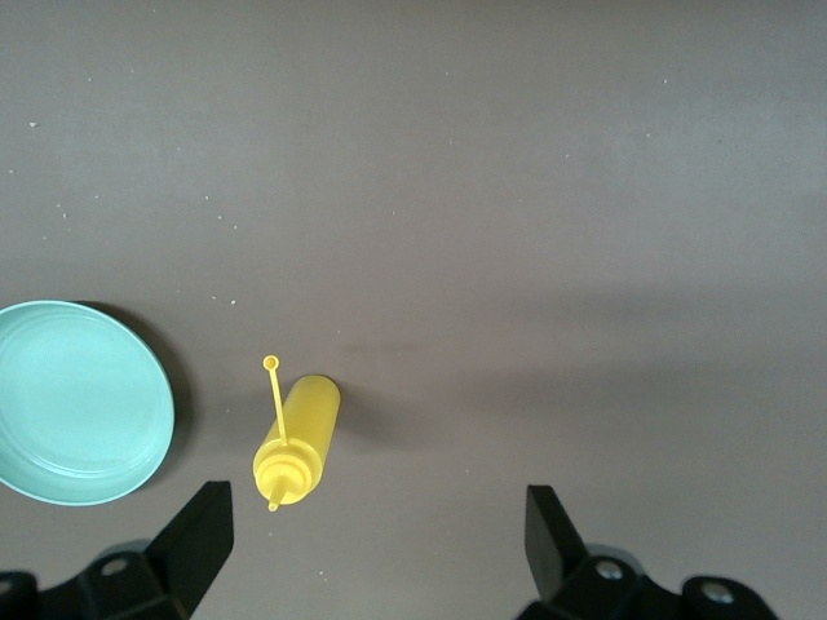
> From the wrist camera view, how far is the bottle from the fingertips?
approx. 190mm
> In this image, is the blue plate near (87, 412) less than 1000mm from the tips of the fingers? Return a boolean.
true
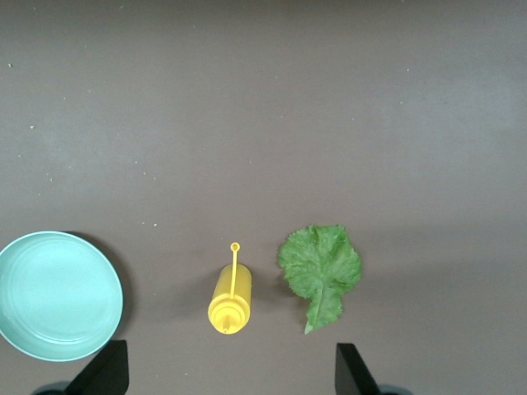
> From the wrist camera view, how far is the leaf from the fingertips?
approx. 377mm
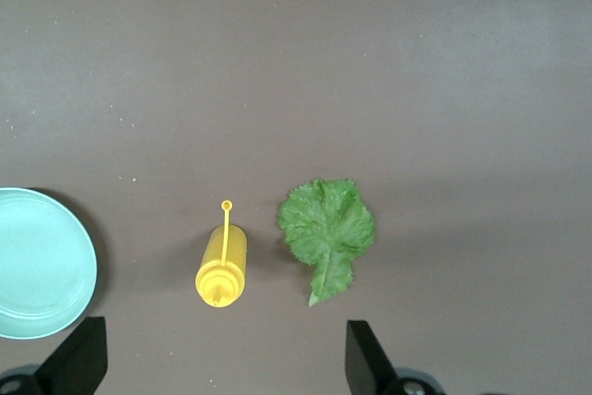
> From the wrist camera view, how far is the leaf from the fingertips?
approx. 371mm
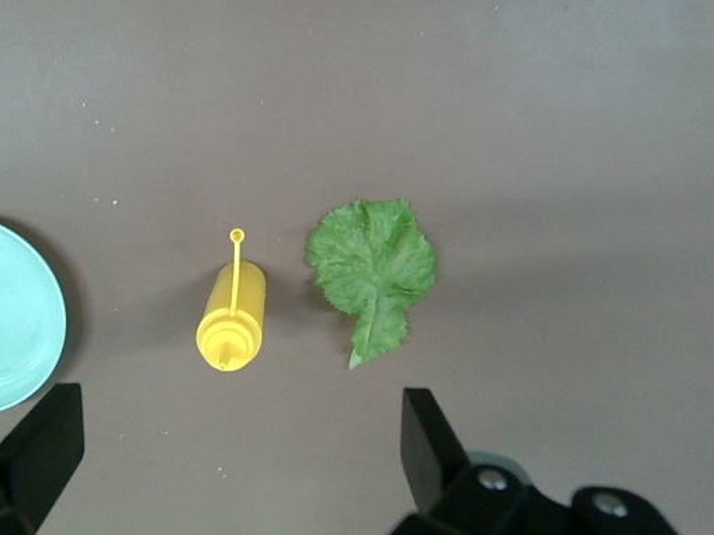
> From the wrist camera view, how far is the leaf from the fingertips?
approx. 370mm
